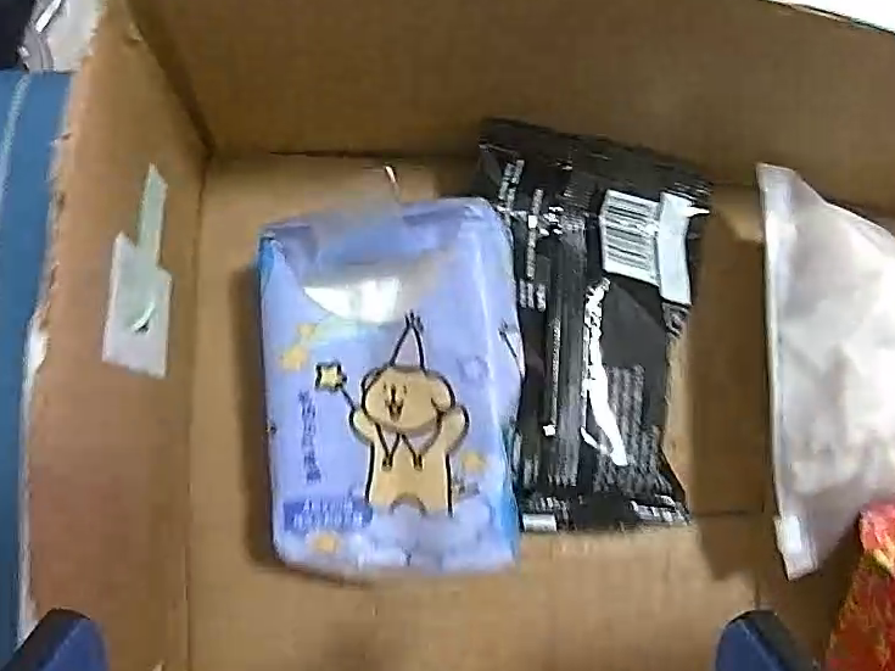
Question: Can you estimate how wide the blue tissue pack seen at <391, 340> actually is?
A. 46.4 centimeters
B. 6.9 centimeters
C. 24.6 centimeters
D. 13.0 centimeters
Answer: B. 6.9 centimeters

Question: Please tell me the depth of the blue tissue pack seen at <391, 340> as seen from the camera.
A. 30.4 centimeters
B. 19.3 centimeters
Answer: B. 19.3 centimeters

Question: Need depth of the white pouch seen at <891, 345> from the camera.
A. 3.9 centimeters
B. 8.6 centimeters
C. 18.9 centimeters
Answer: C. 18.9 centimeters

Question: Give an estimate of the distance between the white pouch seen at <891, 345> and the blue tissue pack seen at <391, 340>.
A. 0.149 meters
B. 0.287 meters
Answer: A. 0.149 meters

